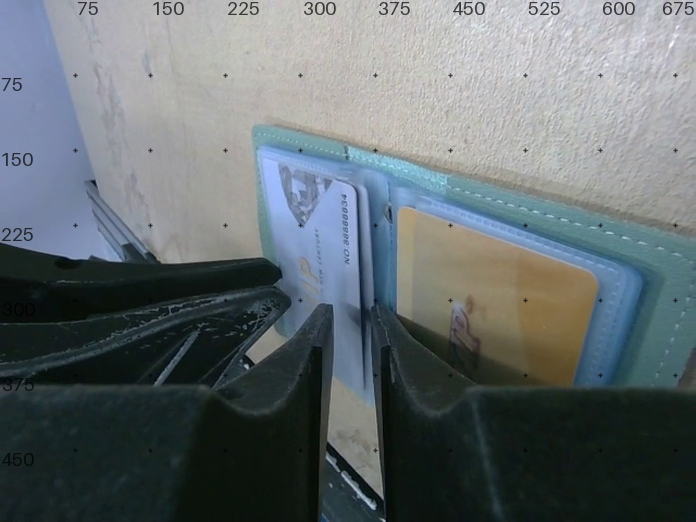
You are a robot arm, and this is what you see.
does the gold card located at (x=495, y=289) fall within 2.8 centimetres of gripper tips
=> no
